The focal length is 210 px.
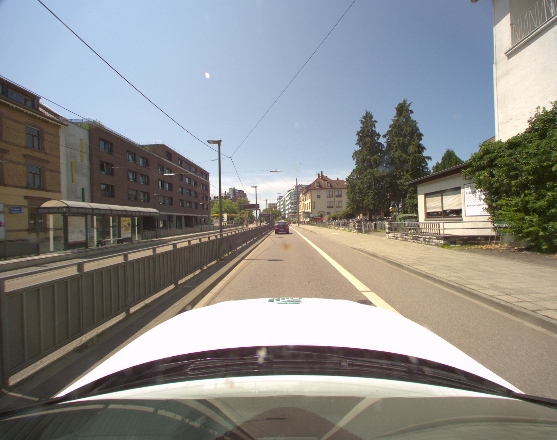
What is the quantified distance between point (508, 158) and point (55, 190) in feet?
112

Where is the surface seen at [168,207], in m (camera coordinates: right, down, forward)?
(-22.88, -2.31, 41.83)

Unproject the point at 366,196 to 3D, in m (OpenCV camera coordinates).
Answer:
(10.47, -2.71, 25.98)

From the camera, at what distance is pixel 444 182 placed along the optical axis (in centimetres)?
1108

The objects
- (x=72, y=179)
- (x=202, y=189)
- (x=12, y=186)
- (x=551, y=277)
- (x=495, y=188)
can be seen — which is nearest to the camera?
(x=551, y=277)

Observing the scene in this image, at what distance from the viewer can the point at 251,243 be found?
12796 millimetres

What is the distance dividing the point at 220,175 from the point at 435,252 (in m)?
8.73

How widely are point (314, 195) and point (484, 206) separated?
58746 millimetres

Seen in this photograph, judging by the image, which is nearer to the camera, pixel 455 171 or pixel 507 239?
pixel 507 239

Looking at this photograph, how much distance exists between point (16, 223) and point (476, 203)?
33051mm

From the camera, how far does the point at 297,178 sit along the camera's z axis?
53.6 metres

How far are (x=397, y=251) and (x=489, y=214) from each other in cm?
386

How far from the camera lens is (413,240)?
35.3 ft

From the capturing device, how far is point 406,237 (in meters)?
11.4

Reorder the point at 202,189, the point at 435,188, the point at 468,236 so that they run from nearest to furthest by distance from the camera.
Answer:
the point at 468,236
the point at 435,188
the point at 202,189

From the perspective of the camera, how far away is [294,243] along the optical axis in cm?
1322

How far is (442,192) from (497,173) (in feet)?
12.8

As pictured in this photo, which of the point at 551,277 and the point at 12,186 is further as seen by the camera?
the point at 12,186

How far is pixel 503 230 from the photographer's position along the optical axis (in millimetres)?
7130

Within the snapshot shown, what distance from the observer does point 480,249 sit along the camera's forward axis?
7.72 metres

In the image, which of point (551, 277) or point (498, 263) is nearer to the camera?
point (551, 277)

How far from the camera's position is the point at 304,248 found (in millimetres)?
10793

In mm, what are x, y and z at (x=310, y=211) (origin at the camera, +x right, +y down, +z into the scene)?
(9220, -2241, 67735)
